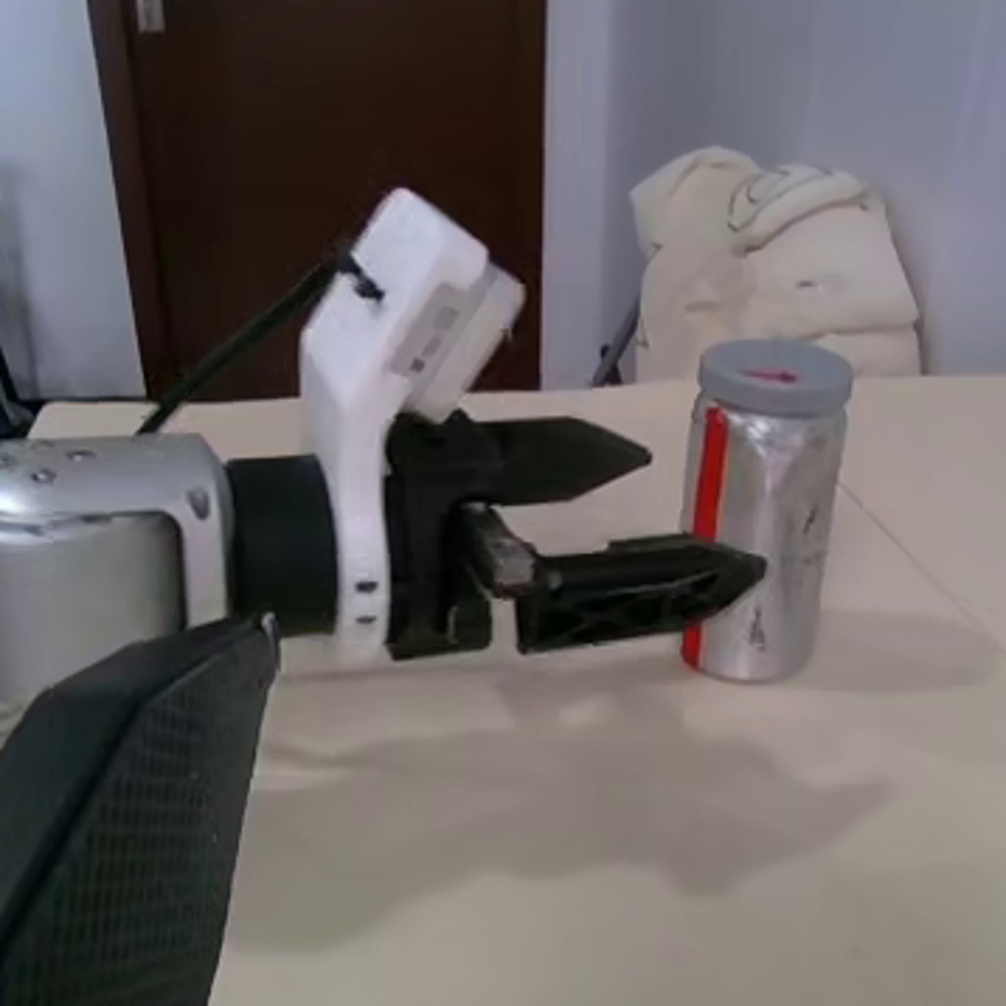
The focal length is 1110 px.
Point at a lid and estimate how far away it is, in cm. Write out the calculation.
Location: (776, 377)
Edges: (700, 370), (854, 384)
Apparent size = √((854 - 700)² + (384 - 370)²) = 155 px
Actual size ≈ 4.9 cm
Distance = focal length × actual size / apparent size = 1110 × 4.9 / 155 = 35.1 cm
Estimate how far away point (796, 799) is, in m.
0.342
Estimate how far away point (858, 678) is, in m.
0.401
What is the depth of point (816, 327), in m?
1.022
